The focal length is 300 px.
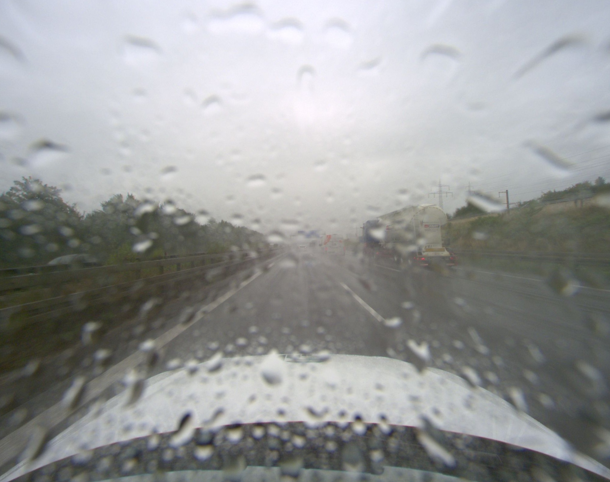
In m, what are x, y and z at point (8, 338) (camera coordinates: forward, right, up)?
(4.56, -4.72, -1.53)

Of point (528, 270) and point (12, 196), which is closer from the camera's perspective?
point (528, 270)

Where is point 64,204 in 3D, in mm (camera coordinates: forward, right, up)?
(34015, -28429, 4211)

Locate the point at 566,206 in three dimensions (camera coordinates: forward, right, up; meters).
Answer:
(24.80, 21.36, 2.80)

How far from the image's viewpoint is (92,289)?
20.8 feet

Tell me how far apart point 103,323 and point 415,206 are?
51.5 ft

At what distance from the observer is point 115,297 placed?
6122mm

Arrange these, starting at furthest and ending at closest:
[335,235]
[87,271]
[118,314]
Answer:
[335,235] → [118,314] → [87,271]

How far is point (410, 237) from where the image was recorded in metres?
17.1

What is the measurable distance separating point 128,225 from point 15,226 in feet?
69.9

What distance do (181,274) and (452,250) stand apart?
13739 mm

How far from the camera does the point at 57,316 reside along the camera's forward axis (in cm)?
461

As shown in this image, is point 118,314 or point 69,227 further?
point 69,227

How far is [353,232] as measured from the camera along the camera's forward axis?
65541 mm

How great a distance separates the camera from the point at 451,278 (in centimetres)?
1596

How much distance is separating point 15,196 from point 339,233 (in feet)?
120

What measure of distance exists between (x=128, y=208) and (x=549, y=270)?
55.5 metres

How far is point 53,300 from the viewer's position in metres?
5.52

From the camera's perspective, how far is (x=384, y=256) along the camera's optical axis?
24.5 metres

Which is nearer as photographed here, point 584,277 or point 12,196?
point 584,277

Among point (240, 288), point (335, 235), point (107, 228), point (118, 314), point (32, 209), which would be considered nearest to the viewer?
point (118, 314)

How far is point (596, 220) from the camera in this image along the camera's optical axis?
1845 cm

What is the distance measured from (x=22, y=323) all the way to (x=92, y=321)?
1725 millimetres
